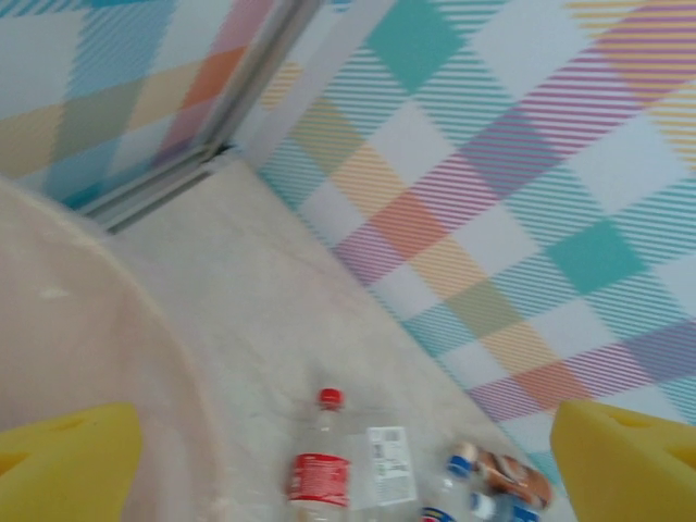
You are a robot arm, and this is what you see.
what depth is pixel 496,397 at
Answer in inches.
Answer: Maybe 29.1 in.
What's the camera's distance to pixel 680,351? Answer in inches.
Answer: About 21.9 in from the camera.
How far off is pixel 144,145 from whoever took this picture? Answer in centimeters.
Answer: It's about 52.3 cm away.
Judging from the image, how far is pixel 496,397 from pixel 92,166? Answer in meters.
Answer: About 0.696 m, straight-line.
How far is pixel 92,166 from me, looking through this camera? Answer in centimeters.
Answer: Maybe 46.3 cm.
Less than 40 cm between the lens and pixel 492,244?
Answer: No.
